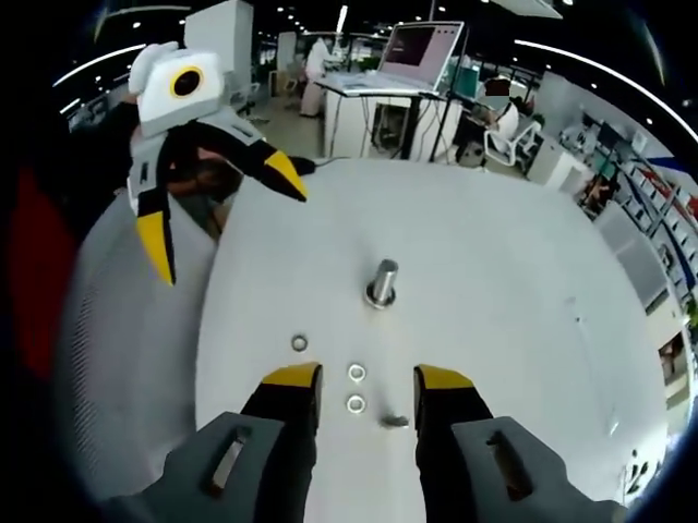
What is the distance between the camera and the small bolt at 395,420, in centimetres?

It's 15.7 cm away.

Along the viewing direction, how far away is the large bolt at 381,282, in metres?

0.230 m, roughly.

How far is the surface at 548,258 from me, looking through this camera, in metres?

Around 0.361 m.

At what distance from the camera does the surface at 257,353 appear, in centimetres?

Estimated at 21.6 cm.

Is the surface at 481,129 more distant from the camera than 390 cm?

no

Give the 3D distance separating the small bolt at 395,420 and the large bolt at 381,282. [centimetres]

It's about 13.1 cm.

